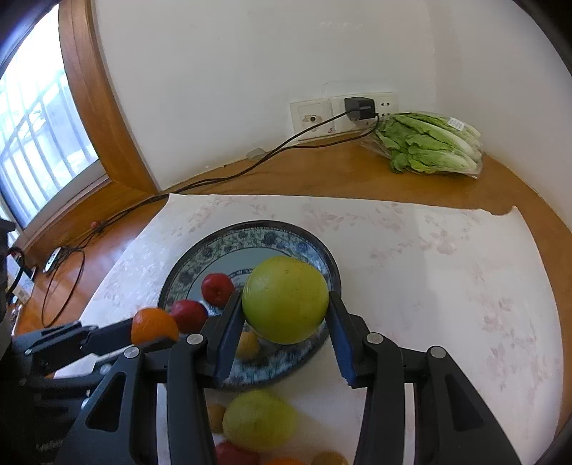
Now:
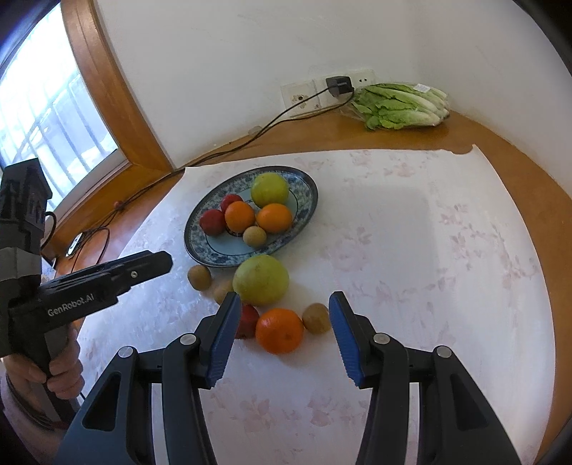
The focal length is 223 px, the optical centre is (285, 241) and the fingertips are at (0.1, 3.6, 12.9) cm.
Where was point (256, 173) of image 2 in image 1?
[253, 227]
